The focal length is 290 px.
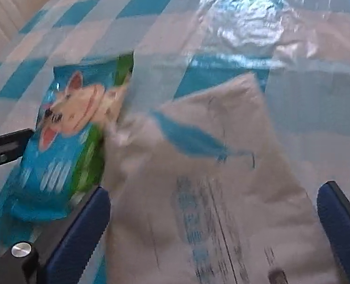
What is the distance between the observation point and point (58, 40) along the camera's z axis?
0.968ft

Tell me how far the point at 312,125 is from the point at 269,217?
0.186 ft

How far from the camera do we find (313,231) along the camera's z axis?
101 millimetres

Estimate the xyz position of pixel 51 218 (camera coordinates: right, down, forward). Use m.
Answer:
(-0.072, 0.045, 0.153)

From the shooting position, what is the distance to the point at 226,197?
0.400ft

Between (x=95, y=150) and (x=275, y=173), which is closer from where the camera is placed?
(x=275, y=173)

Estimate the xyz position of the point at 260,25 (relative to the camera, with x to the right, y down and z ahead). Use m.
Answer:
(0.062, -0.085, 0.193)

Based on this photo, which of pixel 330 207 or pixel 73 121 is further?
pixel 73 121

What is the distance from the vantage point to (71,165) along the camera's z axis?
0.158 metres

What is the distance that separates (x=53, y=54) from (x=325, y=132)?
0.268 meters

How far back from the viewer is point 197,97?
6.07 inches

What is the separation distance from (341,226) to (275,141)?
56 mm

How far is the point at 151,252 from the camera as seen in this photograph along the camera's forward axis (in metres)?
0.119

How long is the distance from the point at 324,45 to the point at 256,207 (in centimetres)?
11.8

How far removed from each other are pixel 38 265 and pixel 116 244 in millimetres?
55

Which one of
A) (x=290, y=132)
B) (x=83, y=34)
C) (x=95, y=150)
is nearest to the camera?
(x=290, y=132)

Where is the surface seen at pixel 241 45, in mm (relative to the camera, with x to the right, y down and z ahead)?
(44, -66, 187)

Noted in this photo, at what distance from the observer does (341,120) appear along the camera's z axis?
0.429 ft

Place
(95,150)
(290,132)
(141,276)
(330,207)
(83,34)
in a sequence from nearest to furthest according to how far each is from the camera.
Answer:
(330,207) → (141,276) → (290,132) → (95,150) → (83,34)

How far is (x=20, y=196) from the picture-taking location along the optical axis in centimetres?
16.7

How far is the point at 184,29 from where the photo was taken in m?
0.220

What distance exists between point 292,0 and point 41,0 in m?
1.747
